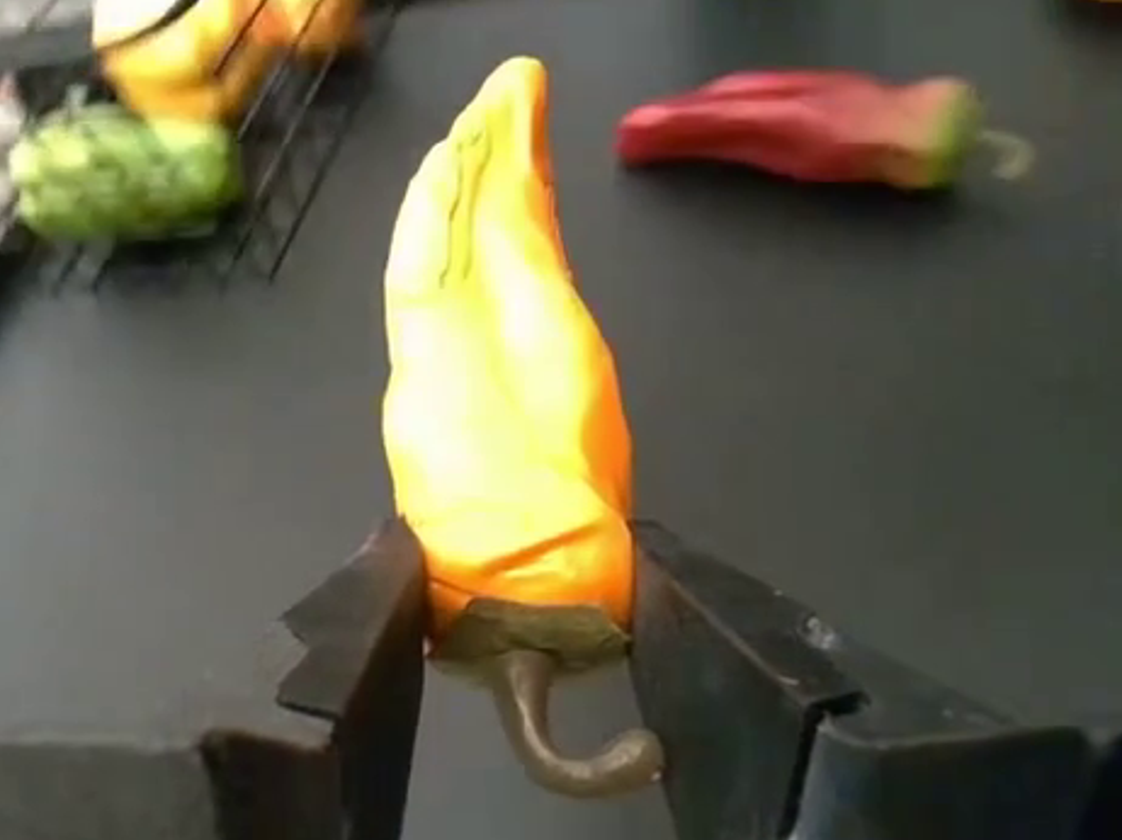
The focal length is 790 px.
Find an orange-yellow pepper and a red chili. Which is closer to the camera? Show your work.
Orange-yellow pepper: at (503, 375), depth: about 11.2 cm
Red chili: at (812, 127), depth: about 27.2 cm
Compare the depths: 11.2 < 27.2
Closer to the camera: orange-yellow pepper
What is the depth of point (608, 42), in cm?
38.4
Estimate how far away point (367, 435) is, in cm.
27.8
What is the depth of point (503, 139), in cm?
14.5
